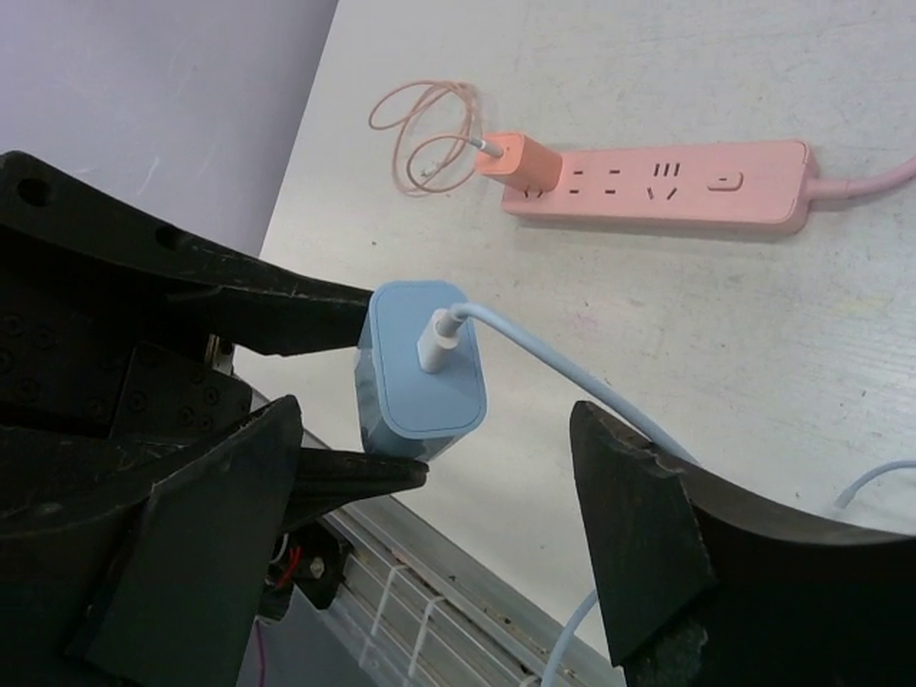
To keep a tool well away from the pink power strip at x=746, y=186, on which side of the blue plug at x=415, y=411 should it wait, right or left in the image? left
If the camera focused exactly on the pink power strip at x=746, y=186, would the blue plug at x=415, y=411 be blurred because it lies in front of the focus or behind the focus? in front of the focus
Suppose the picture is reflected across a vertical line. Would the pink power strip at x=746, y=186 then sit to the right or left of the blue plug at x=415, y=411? left
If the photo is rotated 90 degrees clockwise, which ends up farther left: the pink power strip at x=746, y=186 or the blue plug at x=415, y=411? the blue plug
